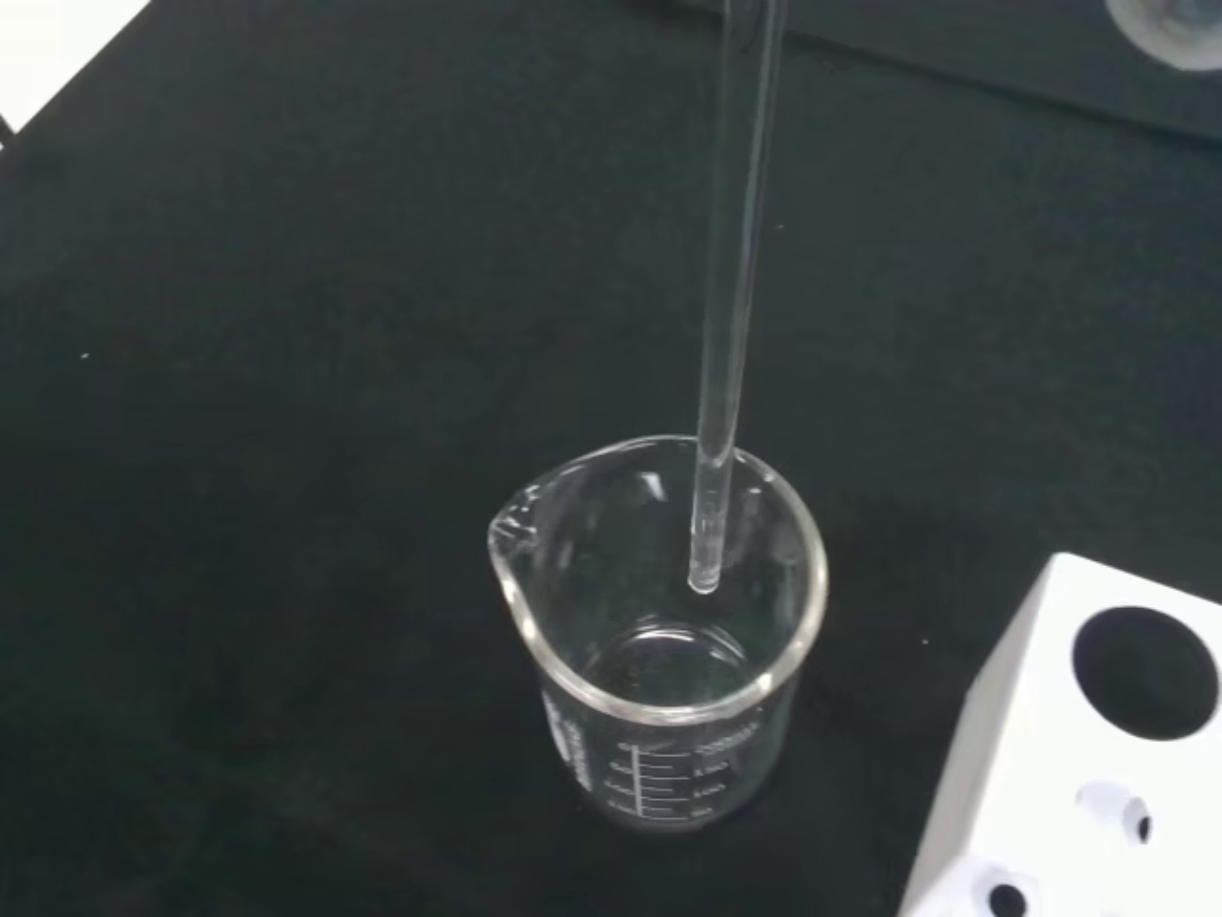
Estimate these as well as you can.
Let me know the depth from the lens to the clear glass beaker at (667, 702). Around 13.0 inches
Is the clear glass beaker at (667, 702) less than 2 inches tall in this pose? Nope
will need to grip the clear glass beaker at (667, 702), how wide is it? Around 2.5 inches
